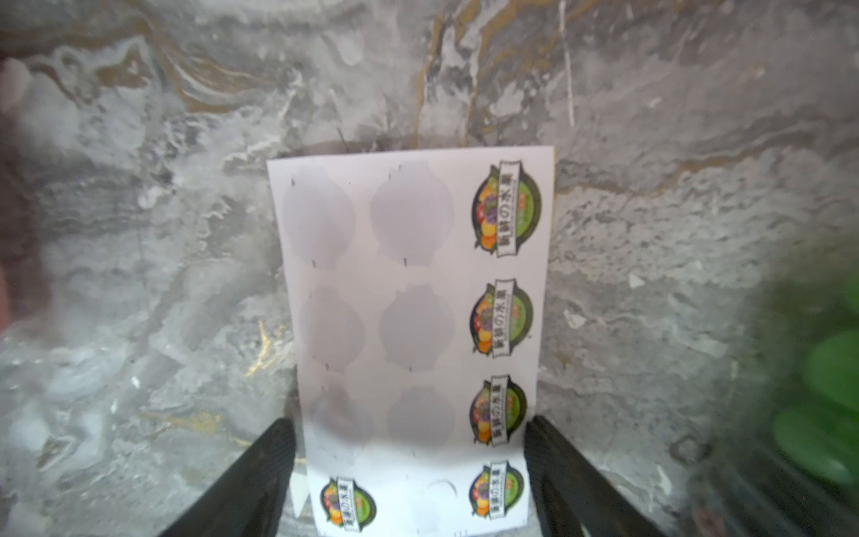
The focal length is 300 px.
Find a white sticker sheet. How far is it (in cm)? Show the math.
Pixel: (414, 325)
Edges: (295, 350), (540, 339)
Apparent span = √((540 − 295)² + (350 − 339)²) = 245 px
Real span ≈ 7.4 cm
Depth = focal length × real span / apparent span = 300 × 7.4 / 245 = 9.1 cm
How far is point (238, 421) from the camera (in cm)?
9.7
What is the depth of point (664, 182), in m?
0.080
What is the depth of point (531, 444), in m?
0.092
